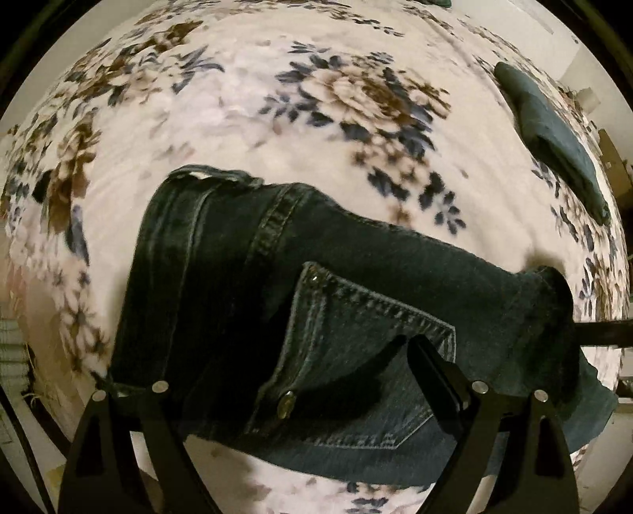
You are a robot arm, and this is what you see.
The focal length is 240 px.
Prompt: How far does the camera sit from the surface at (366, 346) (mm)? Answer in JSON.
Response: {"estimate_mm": 107}

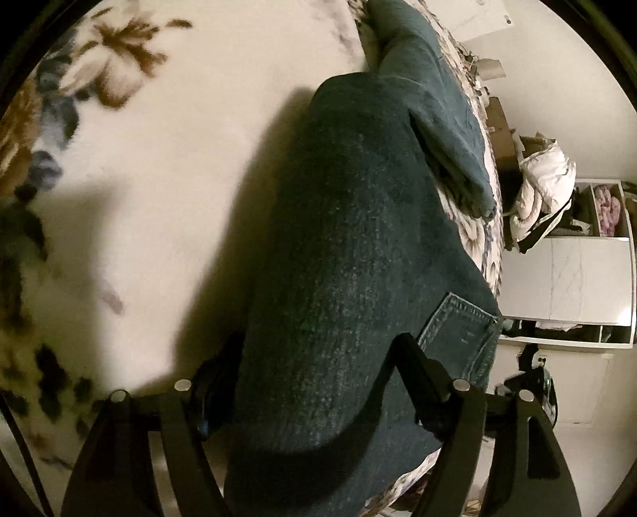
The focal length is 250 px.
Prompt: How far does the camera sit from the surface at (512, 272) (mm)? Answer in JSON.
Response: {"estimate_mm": 1868}

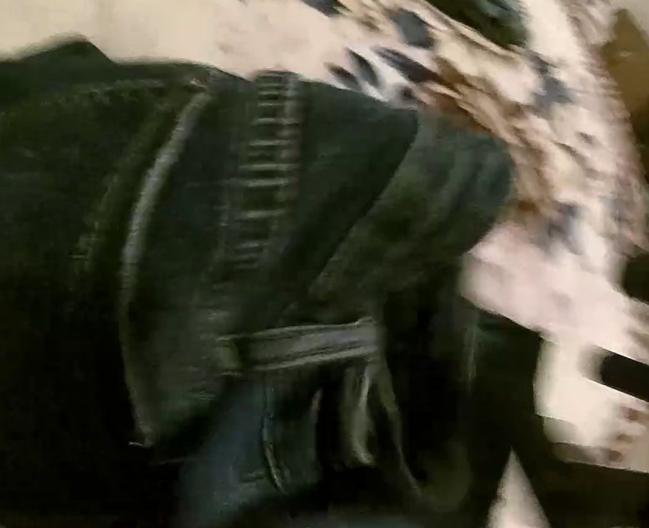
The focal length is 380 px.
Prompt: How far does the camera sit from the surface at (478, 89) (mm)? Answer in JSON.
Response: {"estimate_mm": 274}

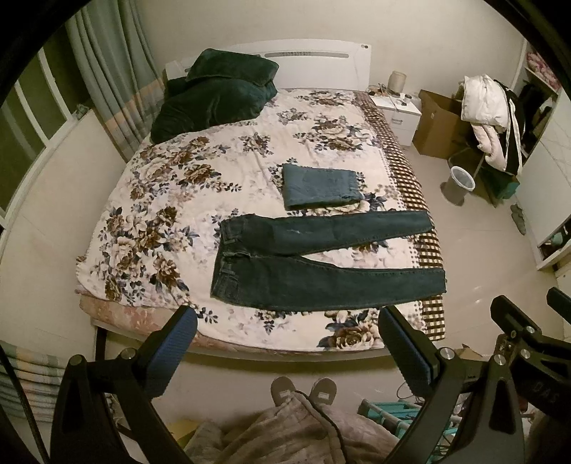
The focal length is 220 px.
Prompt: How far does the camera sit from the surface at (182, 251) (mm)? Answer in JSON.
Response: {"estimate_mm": 787}

